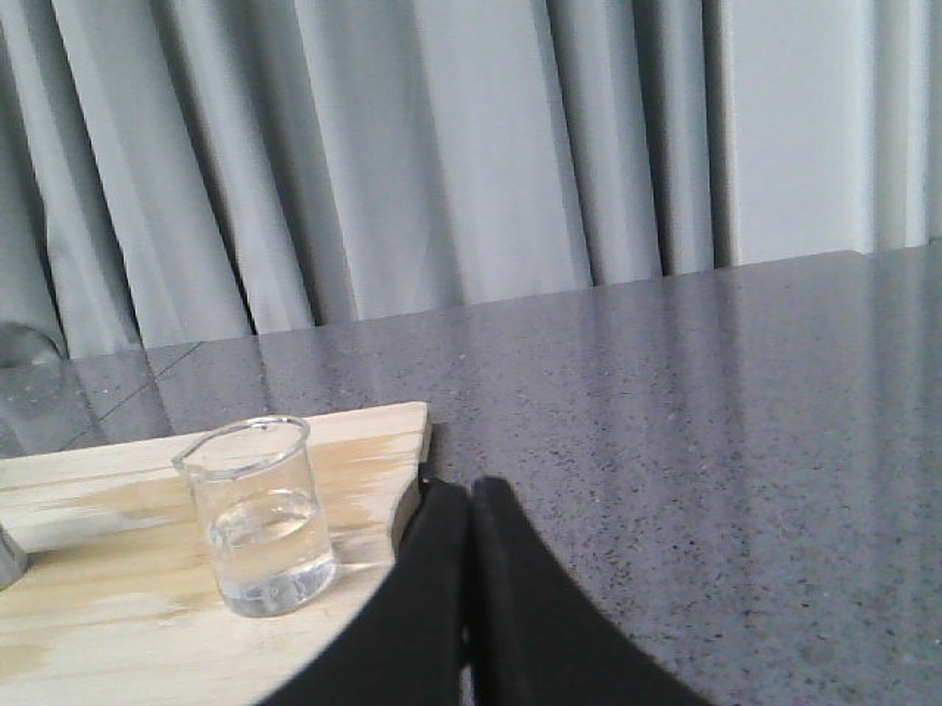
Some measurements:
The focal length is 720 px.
| the wooden board seen at (x=115, y=618) vertical misalignment, end effector frame | 12.8 centimeters down |
| TCP to the wooden board seen at (x=115, y=618) along tool axis | 12.7 centimeters |
| the wooden board seen at (x=115, y=618) lateral side | left |
